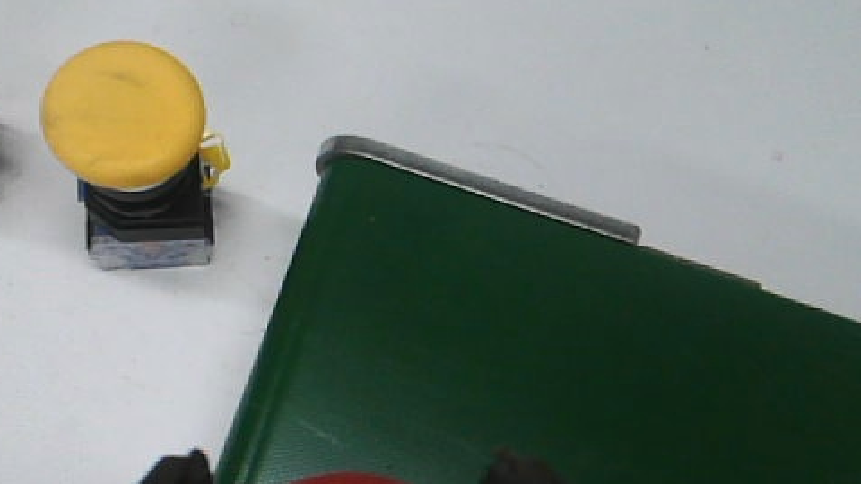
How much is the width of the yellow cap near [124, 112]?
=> ~3.8cm
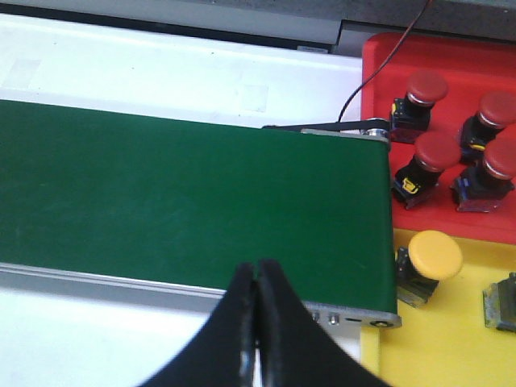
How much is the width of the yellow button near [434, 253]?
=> ~3.6cm
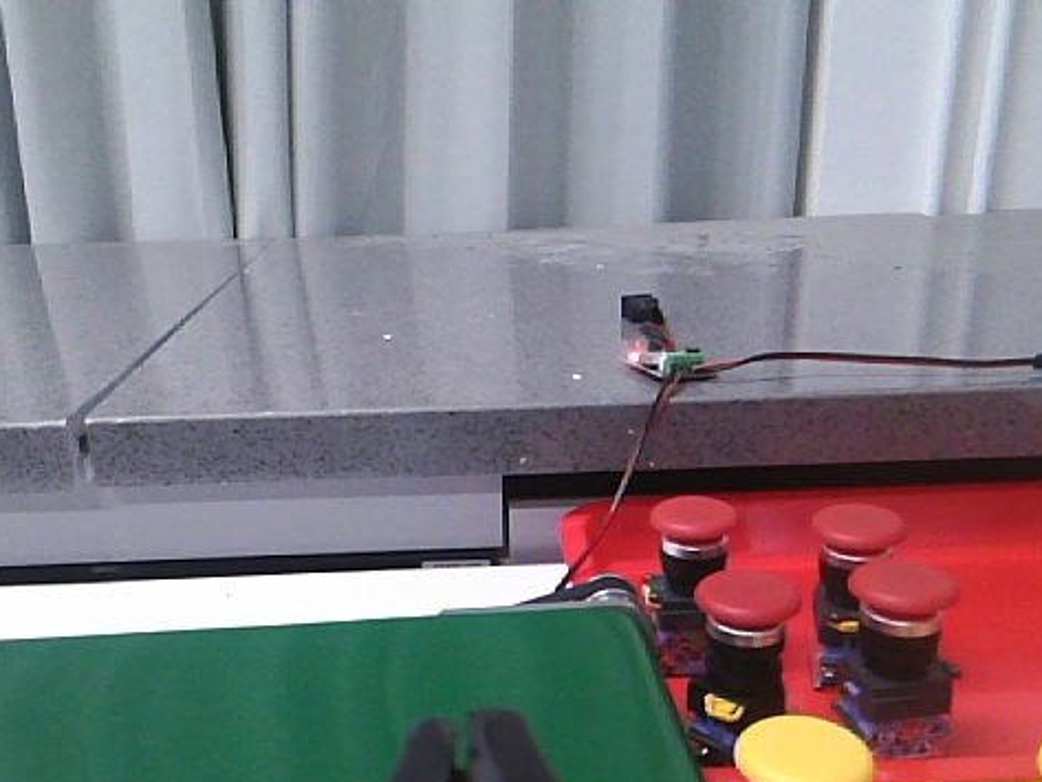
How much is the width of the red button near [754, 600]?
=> ~3.7cm
